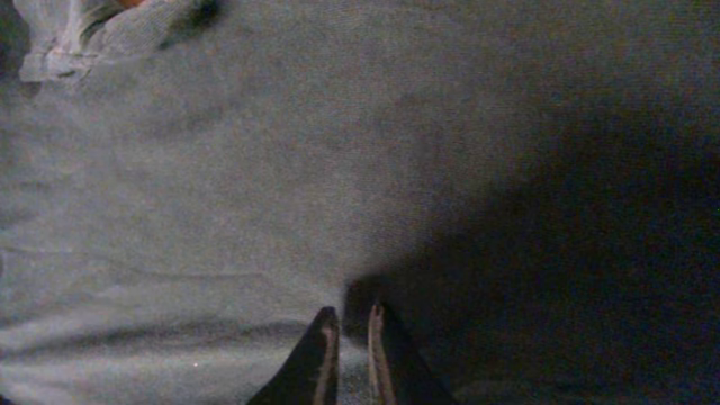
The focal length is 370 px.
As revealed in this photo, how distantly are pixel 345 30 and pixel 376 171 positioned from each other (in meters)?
0.04

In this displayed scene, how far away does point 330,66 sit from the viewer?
0.332 feet

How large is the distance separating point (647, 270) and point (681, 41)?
0.142 ft

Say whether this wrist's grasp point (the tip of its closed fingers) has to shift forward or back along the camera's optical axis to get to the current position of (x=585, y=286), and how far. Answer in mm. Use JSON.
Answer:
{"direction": "back", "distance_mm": 17}

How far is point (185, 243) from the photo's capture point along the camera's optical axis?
133mm

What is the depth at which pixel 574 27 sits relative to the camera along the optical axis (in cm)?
7.1

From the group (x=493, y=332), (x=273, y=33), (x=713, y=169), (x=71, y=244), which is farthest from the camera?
(x=71, y=244)

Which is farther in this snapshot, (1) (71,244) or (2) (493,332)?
(1) (71,244)

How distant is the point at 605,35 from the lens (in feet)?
0.23

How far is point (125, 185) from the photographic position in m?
0.15

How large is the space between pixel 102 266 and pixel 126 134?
0.06 metres

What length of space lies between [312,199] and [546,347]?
0.07m

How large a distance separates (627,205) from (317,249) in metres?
0.07

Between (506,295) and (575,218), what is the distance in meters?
0.02

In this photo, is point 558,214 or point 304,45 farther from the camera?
point 304,45

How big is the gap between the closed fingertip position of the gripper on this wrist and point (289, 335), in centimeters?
2.7

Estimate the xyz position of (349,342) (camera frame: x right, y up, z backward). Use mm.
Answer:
(-2, -38, -98)

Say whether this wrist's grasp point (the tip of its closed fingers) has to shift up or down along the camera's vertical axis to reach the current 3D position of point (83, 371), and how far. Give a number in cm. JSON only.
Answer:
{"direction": "down", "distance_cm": 4.3}

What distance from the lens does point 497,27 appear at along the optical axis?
79 mm

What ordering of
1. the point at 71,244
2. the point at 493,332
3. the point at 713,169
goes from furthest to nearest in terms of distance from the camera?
the point at 71,244 > the point at 493,332 > the point at 713,169

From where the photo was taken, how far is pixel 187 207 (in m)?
0.13

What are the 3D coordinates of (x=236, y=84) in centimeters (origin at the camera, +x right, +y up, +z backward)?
(-3.8, 3.7, -11.6)

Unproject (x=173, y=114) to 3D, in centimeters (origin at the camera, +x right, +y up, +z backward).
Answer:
(-6.5, 3.1, -12.9)

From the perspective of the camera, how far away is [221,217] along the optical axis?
0.12 m

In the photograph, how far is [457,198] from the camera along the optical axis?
0.09 metres

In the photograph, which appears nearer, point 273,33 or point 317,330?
point 317,330

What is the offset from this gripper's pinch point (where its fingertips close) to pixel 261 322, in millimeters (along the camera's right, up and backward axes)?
(-30, -4, -22)
